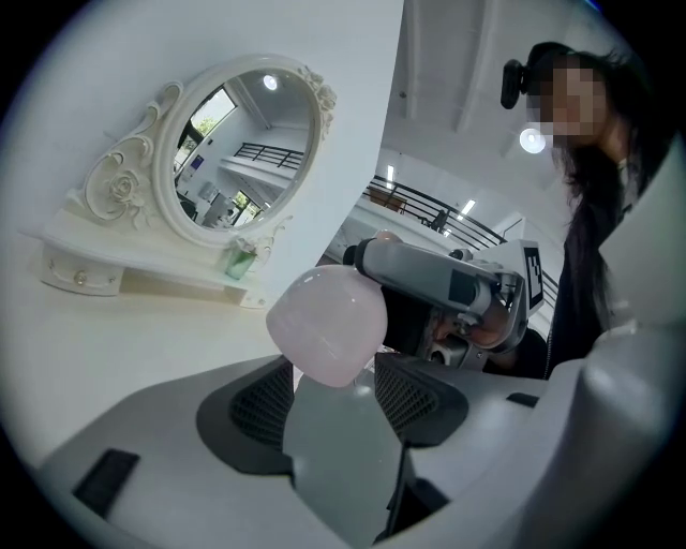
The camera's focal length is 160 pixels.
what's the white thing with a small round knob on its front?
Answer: a drawer
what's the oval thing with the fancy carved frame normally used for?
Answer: looking at your reflection
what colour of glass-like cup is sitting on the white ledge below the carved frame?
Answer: green
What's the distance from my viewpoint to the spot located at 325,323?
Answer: 8.4 cm.
